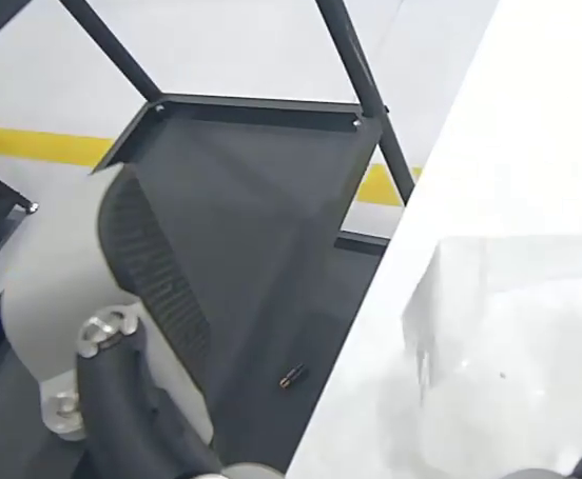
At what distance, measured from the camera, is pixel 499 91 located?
262 mm

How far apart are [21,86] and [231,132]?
1393mm

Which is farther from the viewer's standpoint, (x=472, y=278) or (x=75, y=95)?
(x=75, y=95)

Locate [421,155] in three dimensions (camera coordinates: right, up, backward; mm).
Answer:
(272, 176, -1023)

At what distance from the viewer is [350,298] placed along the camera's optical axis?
0.888 meters

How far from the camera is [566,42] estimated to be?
0.848 feet

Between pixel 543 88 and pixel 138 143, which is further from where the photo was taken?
pixel 138 143

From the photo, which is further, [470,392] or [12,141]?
[12,141]

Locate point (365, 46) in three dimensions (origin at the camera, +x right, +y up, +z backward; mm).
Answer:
(191, 509, -1274)

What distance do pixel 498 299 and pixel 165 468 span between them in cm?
17.2

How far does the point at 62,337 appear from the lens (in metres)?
0.082

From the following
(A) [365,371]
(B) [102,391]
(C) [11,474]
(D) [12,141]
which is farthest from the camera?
(D) [12,141]

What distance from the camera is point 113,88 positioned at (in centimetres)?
155.3

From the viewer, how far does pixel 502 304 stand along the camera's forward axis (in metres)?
0.206

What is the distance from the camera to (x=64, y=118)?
1.556 meters

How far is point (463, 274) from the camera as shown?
21.8 centimetres

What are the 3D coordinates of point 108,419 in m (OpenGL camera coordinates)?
(-0.024, -0.023, -0.073)

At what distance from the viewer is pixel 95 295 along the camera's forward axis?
0.275 ft

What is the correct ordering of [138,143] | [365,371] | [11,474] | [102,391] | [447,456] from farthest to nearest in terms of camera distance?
1. [138,143]
2. [11,474]
3. [365,371]
4. [447,456]
5. [102,391]

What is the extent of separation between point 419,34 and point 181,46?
29.37 inches

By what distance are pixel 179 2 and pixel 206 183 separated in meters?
1.329

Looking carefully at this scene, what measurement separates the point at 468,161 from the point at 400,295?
0.262 feet

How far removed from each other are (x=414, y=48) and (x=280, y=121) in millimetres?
721
